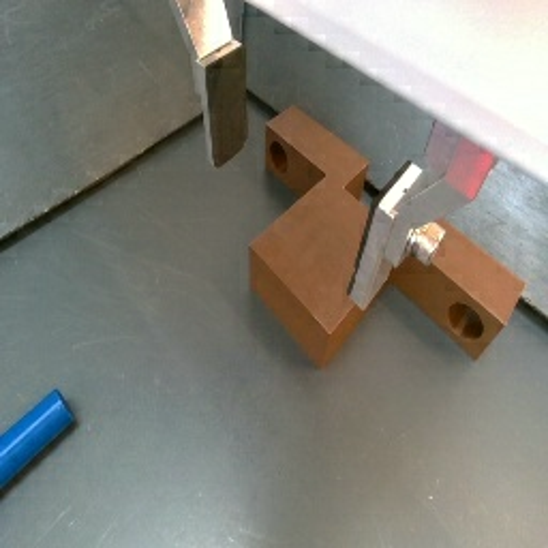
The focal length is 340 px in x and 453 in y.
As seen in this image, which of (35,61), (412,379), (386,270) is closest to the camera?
(386,270)

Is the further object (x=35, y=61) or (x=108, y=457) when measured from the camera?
(x=35, y=61)

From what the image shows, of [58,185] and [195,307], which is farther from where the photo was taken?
[58,185]

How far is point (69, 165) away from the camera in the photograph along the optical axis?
0.773 feet

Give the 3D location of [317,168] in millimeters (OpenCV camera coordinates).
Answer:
(34, -55, 227)

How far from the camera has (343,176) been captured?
22.2 cm

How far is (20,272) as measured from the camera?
21.3cm

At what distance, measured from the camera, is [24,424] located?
5.98 inches

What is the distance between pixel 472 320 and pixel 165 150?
242 millimetres

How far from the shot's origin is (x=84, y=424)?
0.169 metres

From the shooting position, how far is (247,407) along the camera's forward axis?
0.176 m

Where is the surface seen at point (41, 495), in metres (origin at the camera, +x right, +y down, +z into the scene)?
(-0.104, 0.076, 0.153)

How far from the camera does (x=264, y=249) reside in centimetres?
18.9

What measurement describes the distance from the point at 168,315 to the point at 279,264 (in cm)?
7.2

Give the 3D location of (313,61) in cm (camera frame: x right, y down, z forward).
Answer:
(3.9, -13.6, 28.0)

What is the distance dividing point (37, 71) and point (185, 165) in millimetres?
106

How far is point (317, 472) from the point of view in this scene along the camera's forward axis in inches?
6.38

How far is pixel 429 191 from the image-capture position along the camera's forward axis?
0.100 metres

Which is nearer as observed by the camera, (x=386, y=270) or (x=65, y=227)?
(x=386, y=270)

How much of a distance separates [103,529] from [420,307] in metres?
0.193

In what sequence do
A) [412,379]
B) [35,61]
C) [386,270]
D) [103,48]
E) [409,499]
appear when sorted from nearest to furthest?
1. [386,270]
2. [409,499]
3. [412,379]
4. [35,61]
5. [103,48]

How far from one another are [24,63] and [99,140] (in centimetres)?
5.4

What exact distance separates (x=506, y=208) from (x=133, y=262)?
9.53 inches
